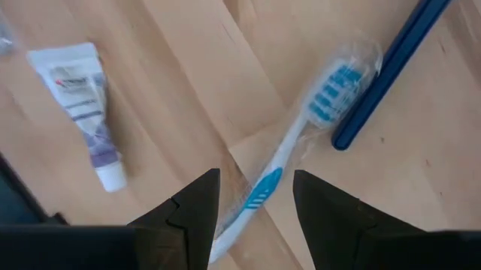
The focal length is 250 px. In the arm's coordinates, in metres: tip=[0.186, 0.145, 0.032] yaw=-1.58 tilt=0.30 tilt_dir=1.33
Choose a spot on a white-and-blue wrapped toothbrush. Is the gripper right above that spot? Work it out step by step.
White-and-blue wrapped toothbrush: at (301, 142)
Spot straight below the gripper: (277, 146)
Error right in the picture ≈ 0.015 m
Error up in the picture ≈ 0.003 m
Picture right, in the arm's axes = (cos(yaw), sin(yaw)) = (cos(-1.58), sin(-1.58)) = (-0.009, -1.000)
Picture up, in the arm's axes = (-sin(yaw), cos(yaw)) = (1.000, -0.009)
Move = error right · picture right + error up · picture up = 0.015 · (-0.009, -1.000) + 0.003 · (1.000, -0.009) = (0.003, -0.015) m
New position = tip + move = (0.186, 0.145) + (0.003, -0.015) = (0.189, 0.130) m
Distance to move = √(0.003² + (-0.015)²) = 0.015 m
Lined up (within 0.02 m)? 0.015 < 0.02, so yes
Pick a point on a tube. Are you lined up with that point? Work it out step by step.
Tube: at (83, 105)
Spot straight below the gripper: (277, 146)
Error right in the picture ≈ -0.122 m
Error up in the picture ≈ 0.023 m
Picture right, in the arm's axes = (cos(yaw), sin(yaw)) = (cos(-1.58), sin(-1.58)) = (-0.009, -1.000)
Picture up, in the arm's axes = (-sin(yaw), cos(yaw)) = (1.000, -0.009)
Move = error right · picture right + error up · picture up = -0.122 · (-0.009, -1.000) + 0.023 · (1.000, -0.009) = (0.024, 0.122) m
New position = tip + move = (0.186, 0.145) + (0.024, 0.122) = (0.210, 0.267) m
Distance to move = √(0.024² + 0.122²) = 0.124 m
Lined up (within 0.02 m)? 0.124 ≥ 0.02, so no
